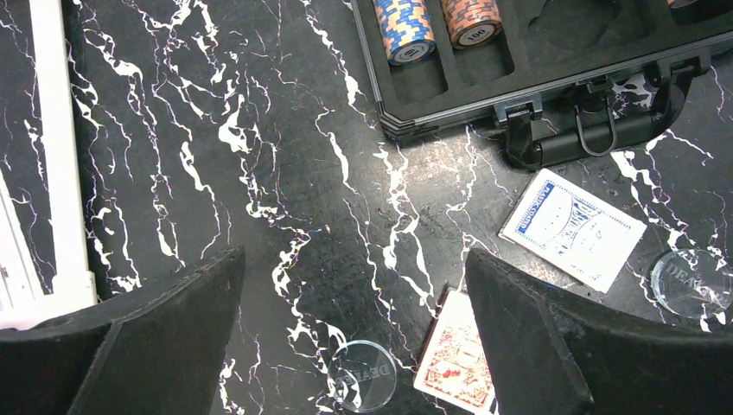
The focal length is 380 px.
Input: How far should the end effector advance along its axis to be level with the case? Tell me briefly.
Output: Something like 21.2 centimetres.
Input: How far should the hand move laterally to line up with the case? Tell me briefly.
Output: Roughly 17.4 centimetres to the right for the case.
